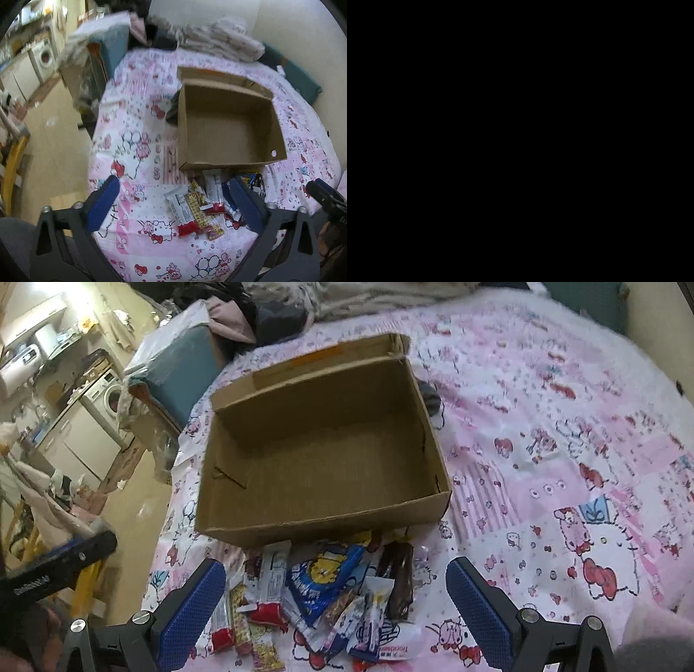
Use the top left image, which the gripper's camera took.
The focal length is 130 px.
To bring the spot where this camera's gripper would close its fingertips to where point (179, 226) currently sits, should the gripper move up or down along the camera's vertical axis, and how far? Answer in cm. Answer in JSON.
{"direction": "down", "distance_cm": 13.7}

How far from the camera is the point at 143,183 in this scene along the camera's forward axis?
0.28 meters

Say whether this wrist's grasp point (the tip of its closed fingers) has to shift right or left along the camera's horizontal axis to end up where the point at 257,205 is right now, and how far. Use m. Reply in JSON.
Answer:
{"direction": "right", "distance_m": 0.053}

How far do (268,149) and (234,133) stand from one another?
0.410 feet

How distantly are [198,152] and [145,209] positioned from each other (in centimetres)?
18.8

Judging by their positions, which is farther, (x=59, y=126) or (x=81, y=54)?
(x=59, y=126)

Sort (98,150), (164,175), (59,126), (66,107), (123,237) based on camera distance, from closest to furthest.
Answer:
(123,237), (164,175), (98,150), (59,126), (66,107)

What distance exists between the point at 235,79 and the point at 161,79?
301 mm

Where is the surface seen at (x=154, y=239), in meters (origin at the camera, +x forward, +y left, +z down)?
(0.210, 0.039, 0.199)

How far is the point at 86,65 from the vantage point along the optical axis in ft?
1.70

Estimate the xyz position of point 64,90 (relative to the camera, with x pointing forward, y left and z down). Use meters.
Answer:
(1.208, 1.430, -0.627)

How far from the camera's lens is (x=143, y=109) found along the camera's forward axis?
1.356 feet

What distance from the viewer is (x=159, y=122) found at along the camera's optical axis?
1.284 feet

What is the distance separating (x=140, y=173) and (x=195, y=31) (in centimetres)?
113.6

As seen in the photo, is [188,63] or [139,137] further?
[188,63]

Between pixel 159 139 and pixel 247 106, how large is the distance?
283mm

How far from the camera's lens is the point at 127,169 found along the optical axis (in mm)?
298

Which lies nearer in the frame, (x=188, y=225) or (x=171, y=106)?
(x=188, y=225)

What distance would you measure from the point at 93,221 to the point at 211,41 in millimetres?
1136

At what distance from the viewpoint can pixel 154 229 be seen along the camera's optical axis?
0.734 feet

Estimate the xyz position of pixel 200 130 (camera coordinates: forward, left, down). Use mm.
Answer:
(364, -72, -24)

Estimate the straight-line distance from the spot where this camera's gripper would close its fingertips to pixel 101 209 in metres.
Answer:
0.08

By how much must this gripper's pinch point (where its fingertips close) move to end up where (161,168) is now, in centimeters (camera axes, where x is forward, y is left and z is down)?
(17.8, 2.9, 3.5)

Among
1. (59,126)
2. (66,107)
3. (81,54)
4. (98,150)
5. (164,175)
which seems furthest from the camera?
(66,107)

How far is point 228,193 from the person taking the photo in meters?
0.27

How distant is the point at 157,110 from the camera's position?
0.41 metres

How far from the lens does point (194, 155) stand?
12.86 inches
